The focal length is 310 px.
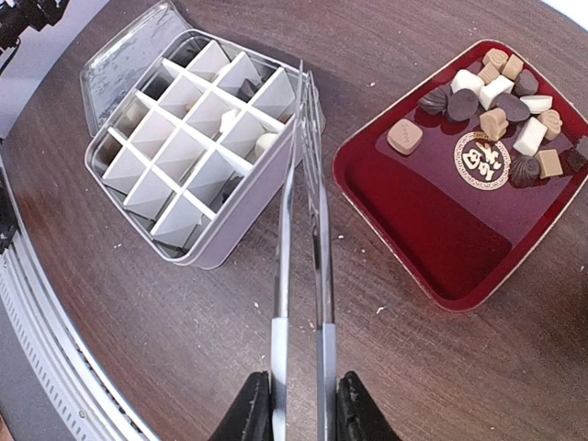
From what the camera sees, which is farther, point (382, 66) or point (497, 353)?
point (382, 66)

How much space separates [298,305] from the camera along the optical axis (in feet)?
0.813

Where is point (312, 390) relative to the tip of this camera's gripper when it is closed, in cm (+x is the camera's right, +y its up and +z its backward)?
(1.0, -8.7, -13.6)

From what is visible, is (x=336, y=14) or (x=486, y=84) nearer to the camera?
(x=486, y=84)

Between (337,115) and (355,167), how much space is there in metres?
0.057

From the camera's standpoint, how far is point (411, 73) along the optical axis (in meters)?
0.273

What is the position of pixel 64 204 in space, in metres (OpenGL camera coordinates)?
(-0.313, 0.018, -0.337)

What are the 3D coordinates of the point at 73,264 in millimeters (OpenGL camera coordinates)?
(-275, -57, -311)

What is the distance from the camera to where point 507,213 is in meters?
0.224

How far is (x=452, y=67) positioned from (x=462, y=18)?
103mm

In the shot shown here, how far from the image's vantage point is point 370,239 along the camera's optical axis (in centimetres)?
24.8

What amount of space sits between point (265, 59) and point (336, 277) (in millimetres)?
192

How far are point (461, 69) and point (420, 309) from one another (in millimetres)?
229

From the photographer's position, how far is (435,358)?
21.4 cm

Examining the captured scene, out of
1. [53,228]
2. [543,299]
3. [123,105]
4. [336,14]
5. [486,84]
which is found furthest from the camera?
[53,228]

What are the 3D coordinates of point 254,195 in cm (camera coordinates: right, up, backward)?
(-3.4, 1.8, -24.4)

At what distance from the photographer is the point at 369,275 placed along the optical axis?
241 millimetres

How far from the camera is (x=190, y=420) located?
24.2 cm

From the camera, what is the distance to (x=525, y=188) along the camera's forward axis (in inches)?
8.83

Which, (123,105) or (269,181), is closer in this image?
(269,181)

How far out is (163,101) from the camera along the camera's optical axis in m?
0.267

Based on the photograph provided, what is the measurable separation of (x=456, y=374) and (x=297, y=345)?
5.27 inches

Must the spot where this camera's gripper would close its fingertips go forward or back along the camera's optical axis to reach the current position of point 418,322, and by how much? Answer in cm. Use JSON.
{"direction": "forward", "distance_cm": 13.2}

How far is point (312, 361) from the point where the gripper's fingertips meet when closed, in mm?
156

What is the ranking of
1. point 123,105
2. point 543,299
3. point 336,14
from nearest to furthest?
point 543,299 < point 123,105 < point 336,14

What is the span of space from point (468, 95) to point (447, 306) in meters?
0.181

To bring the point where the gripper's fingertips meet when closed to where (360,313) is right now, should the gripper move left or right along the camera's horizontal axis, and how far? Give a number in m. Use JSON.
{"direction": "right", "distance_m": 0.048}
